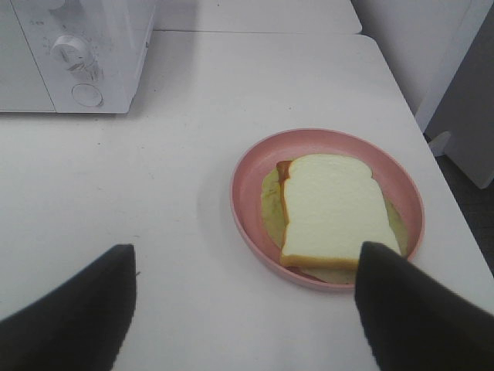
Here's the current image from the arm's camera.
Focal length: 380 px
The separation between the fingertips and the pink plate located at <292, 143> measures 15 in.
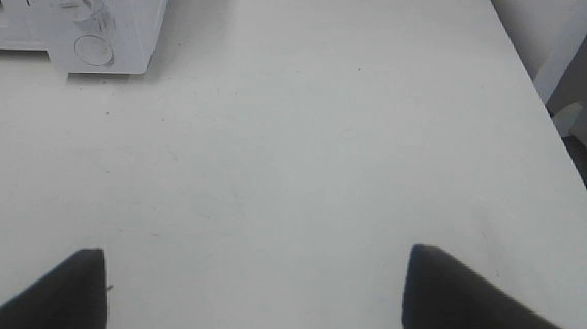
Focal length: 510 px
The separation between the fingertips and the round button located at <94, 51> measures 17 in.
